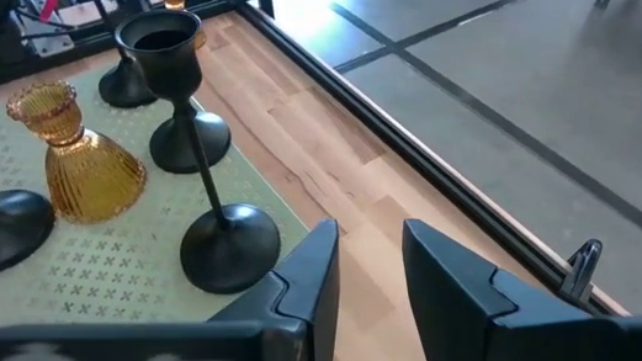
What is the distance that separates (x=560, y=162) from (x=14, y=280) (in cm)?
182.7

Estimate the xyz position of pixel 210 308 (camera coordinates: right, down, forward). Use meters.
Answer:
(-0.071, 0.082, 0.261)

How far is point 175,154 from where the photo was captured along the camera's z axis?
0.332 metres

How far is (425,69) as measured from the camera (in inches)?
80.54

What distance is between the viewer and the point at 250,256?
10.47 inches

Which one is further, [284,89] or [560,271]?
[284,89]

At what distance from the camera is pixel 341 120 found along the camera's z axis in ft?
1.865

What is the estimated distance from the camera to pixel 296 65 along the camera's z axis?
2.139 feet

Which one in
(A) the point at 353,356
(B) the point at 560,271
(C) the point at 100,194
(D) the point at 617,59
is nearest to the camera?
(C) the point at 100,194

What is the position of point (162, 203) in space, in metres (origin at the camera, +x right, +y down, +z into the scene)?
(-0.122, 0.018, 0.315)

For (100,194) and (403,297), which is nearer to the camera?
(100,194)

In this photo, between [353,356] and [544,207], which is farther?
[544,207]

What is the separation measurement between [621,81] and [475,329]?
97.68 inches

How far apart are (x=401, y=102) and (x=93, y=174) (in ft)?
5.625

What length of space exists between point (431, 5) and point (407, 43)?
479 millimetres

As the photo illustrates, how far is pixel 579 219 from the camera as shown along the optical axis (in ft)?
4.775

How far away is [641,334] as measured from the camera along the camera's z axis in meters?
0.034

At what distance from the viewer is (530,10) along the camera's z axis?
240.6cm

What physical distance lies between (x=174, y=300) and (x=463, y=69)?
6.789ft

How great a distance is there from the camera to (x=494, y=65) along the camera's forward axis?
206.0 centimetres

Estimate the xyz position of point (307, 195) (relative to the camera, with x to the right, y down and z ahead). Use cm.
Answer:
(-1.6, 1.7, 48.7)

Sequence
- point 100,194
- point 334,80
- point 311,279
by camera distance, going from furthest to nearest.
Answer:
1. point 334,80
2. point 100,194
3. point 311,279

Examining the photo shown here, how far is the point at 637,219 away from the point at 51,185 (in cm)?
181.2
